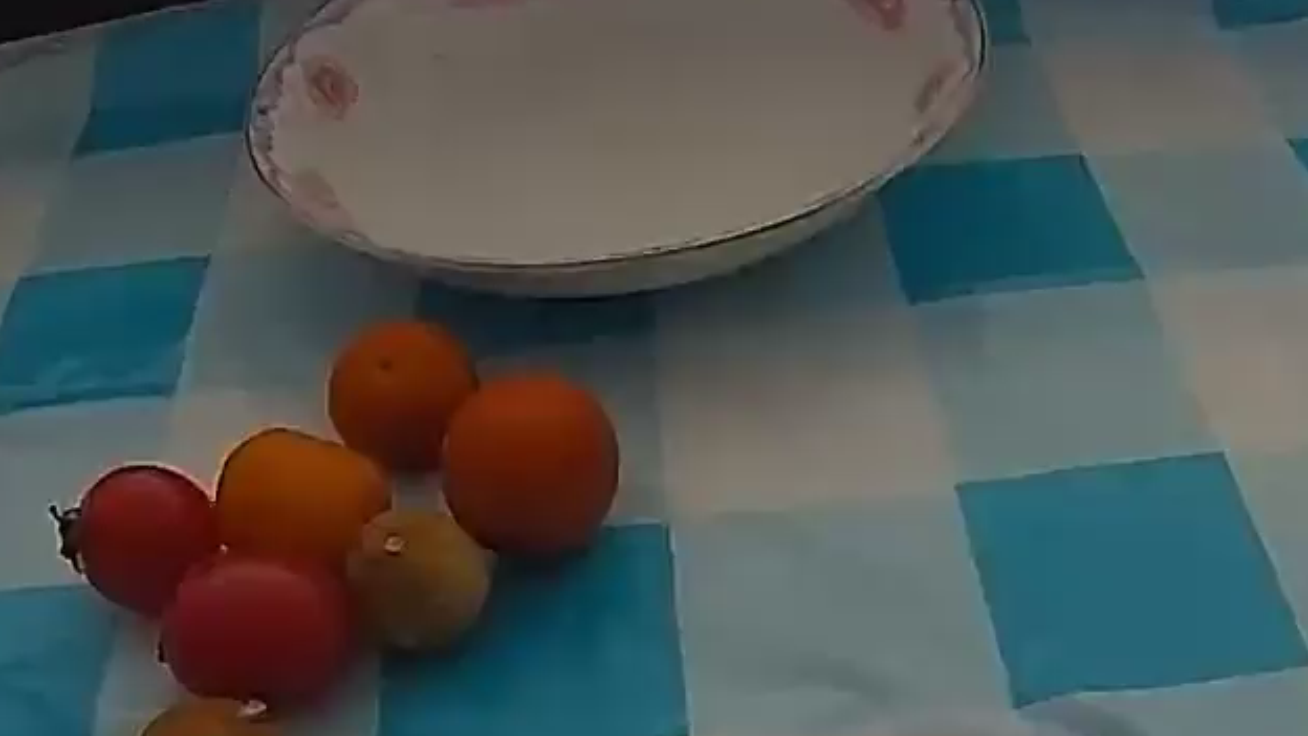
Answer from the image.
### A sideways reach starts at the orange at pixel (535,462) and ends at the red tomato at pixel (256,634). Which image direction is that, left or right?
left

### Would cropping away the right half of this picture keep the red tomato at pixel (256,634) in view?
yes

